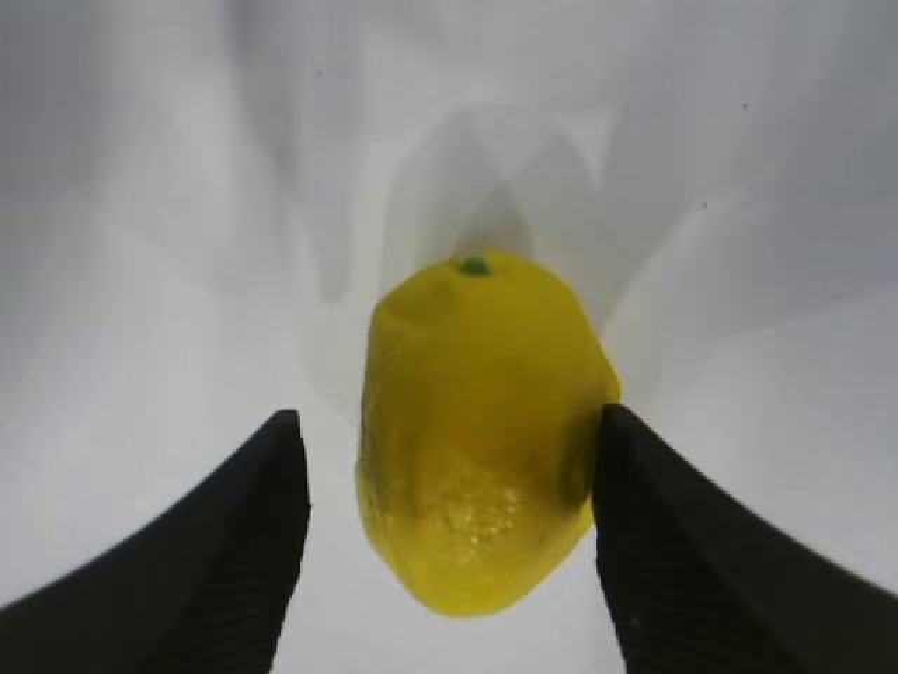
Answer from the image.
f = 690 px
what's the side-to-side gap from the fingers to the lemon at <477, 437>
I need it in inches.
Answer: right 0.2
